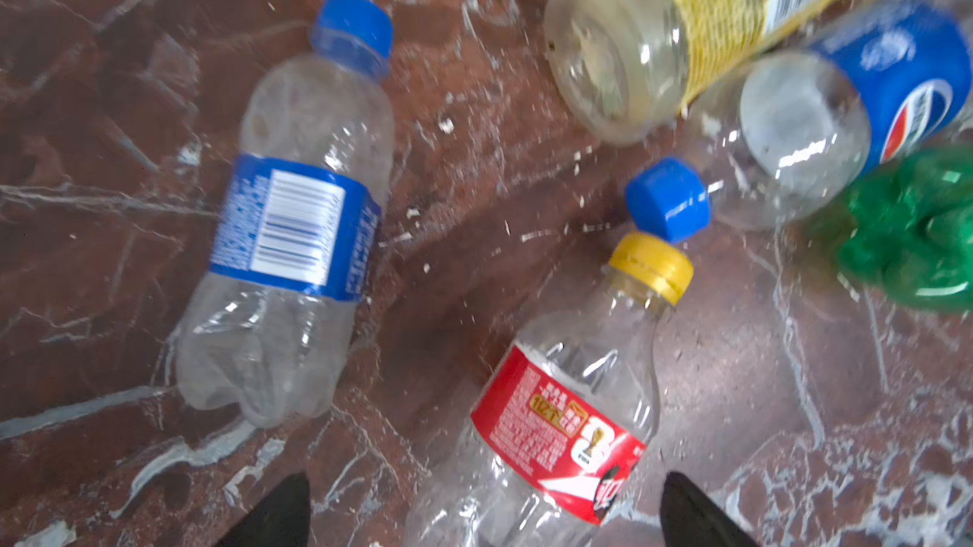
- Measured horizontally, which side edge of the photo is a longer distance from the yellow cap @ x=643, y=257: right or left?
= left
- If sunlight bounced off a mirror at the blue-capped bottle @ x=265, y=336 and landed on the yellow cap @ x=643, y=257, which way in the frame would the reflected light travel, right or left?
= right
